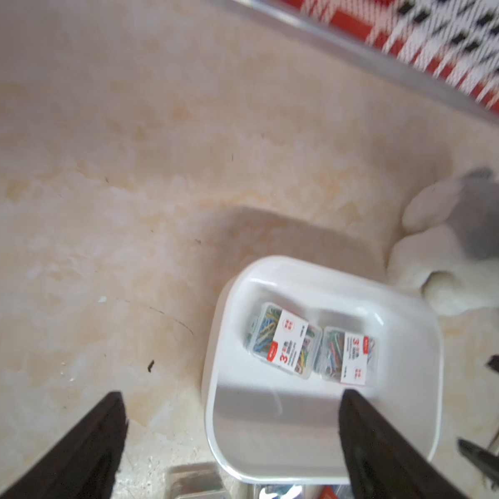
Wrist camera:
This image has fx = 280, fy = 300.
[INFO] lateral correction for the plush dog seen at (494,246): right by 10.4 inches
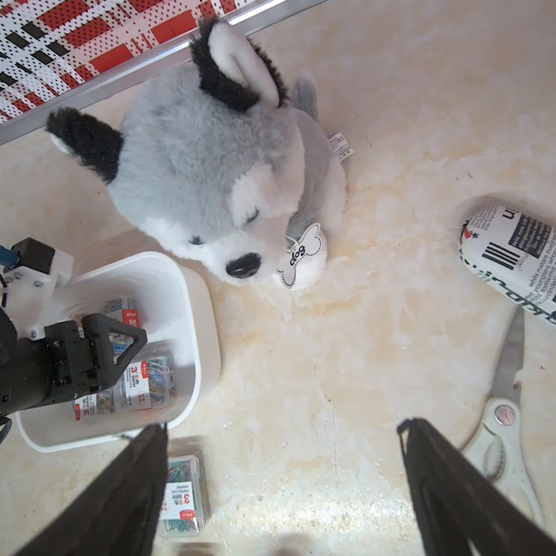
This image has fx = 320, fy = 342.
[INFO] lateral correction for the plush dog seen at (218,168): left by 1.3 inches
